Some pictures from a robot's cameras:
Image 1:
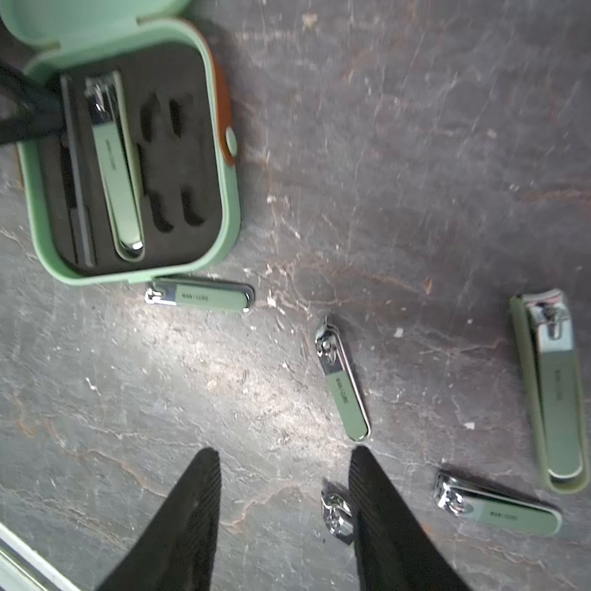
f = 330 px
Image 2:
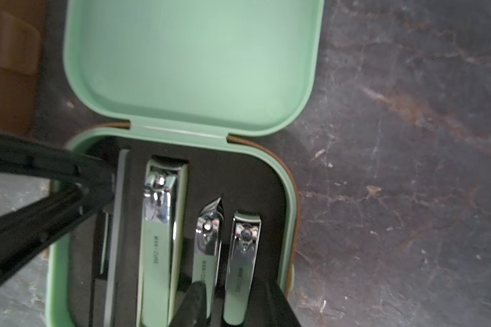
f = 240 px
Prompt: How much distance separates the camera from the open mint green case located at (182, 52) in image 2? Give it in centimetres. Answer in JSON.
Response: {"estimate_cm": 12}

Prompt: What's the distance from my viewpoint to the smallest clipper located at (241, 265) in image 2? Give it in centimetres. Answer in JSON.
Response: {"estimate_cm": 12}

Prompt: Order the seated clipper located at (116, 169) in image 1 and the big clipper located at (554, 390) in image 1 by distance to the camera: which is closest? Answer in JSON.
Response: {"estimate": "big clipper"}

